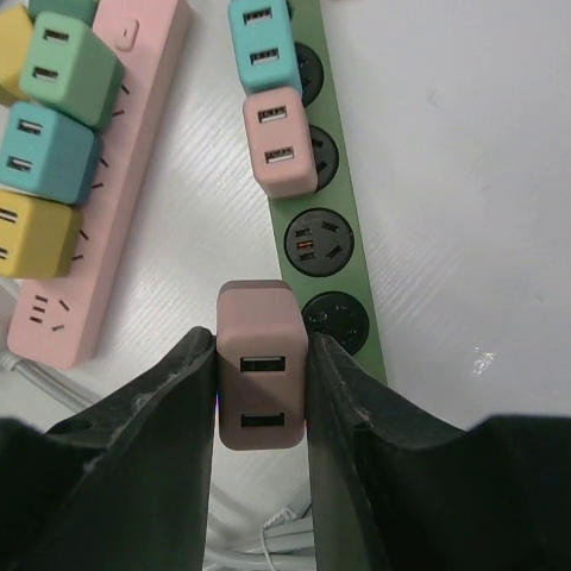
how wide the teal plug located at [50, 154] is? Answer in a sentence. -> The teal plug located at [50, 154] measures 0.047 meters across.
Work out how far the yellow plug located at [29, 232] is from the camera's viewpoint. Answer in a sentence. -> From where the picture was taken, the yellow plug located at [29, 232] is about 0.218 meters away.
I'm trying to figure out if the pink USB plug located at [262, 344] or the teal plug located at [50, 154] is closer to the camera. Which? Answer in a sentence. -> Comparing the pink USB plug located at [262, 344] with the teal plug located at [50, 154], the nearer to the camera is the pink USB plug.
